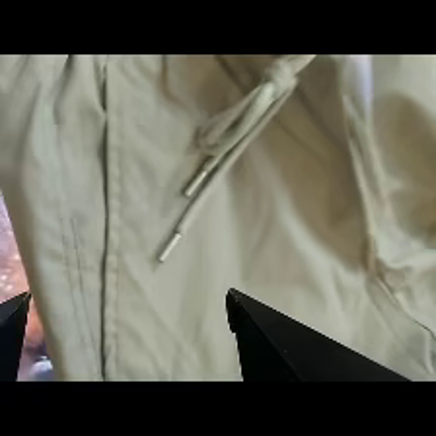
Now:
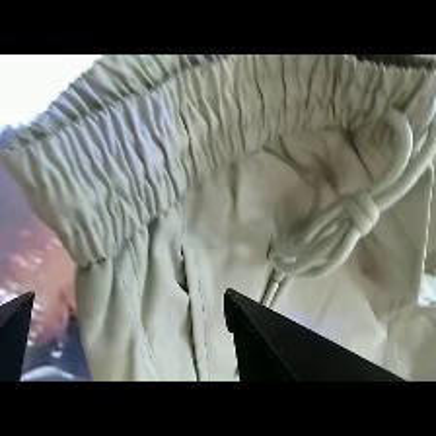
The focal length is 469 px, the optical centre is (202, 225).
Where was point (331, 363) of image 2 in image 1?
on the gripper
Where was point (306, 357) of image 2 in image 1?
on the gripper
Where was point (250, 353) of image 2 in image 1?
on the gripper
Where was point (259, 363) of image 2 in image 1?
on the gripper
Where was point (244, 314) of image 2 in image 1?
on the gripper
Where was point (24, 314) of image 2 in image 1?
on the gripper
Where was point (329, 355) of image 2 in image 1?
on the gripper
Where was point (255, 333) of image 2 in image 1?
on the gripper
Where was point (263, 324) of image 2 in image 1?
on the gripper
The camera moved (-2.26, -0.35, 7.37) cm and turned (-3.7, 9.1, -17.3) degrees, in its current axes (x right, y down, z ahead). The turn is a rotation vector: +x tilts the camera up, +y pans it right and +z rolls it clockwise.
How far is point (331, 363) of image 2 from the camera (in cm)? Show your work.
Same point in image 1: it moves with the camera, so can't triangulate
Estimated depth ≈ 11.0 cm
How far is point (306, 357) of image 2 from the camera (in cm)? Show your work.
Same point in image 1: it moves with the camera, so can't triangulate
Estimated depth ≈ 11.2 cm
